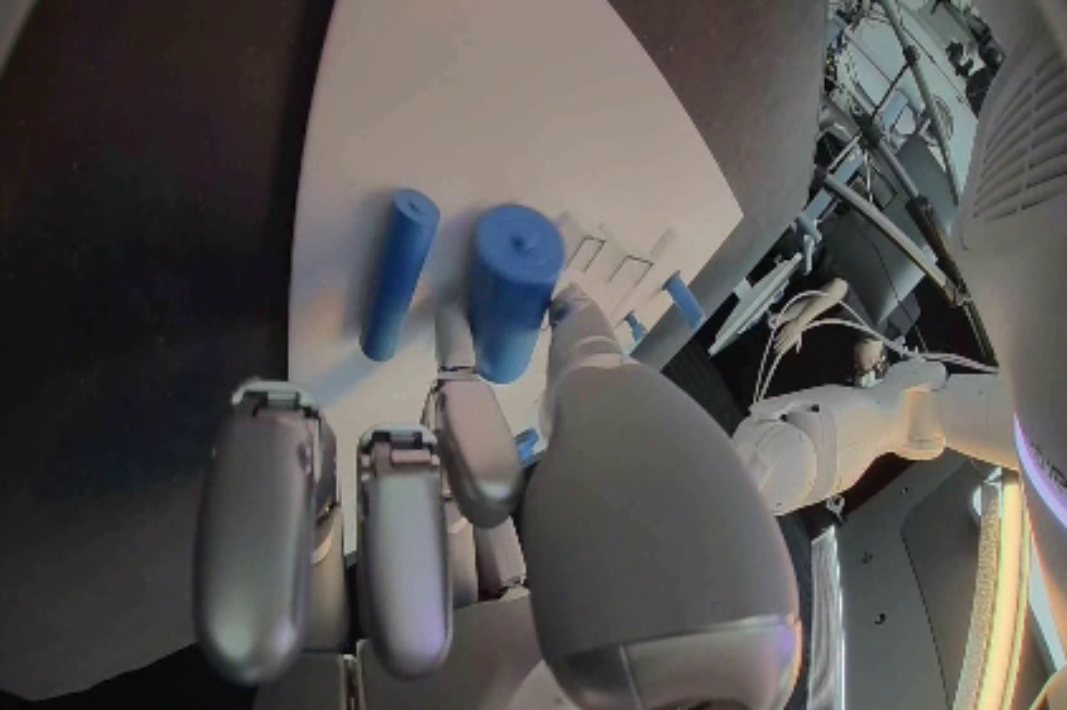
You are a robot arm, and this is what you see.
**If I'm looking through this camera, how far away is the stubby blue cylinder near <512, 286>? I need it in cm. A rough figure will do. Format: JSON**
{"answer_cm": 11}

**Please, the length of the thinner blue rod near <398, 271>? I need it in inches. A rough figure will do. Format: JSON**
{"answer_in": 2}

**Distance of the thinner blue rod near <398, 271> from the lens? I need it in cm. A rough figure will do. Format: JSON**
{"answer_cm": 9}

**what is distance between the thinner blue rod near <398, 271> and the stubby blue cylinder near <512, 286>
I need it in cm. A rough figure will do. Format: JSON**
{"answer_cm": 4}

